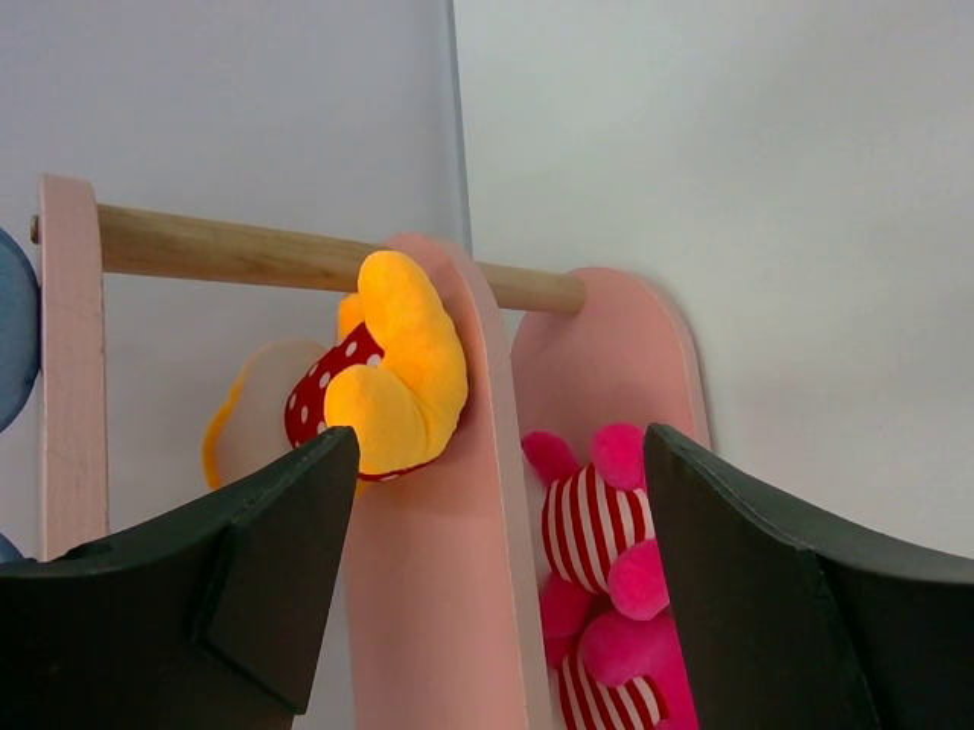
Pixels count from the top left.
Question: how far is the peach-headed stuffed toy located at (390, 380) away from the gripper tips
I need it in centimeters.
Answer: Around 10.1 cm

